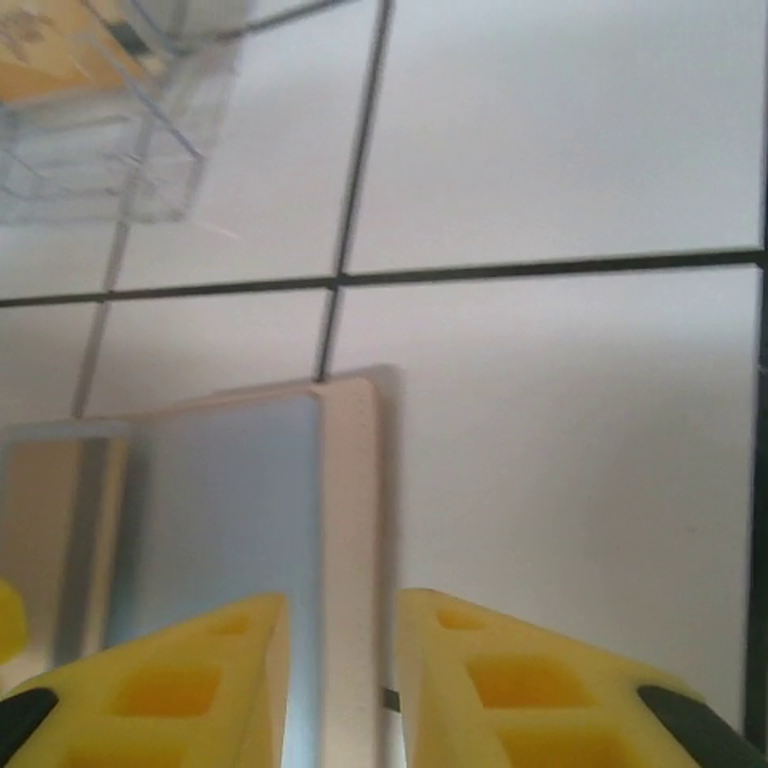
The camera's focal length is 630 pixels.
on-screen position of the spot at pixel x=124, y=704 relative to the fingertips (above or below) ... below
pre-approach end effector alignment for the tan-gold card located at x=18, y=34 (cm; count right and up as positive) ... [-10.6, +8.6]
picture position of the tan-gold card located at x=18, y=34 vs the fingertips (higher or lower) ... higher
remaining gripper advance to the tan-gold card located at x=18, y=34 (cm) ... 17.0
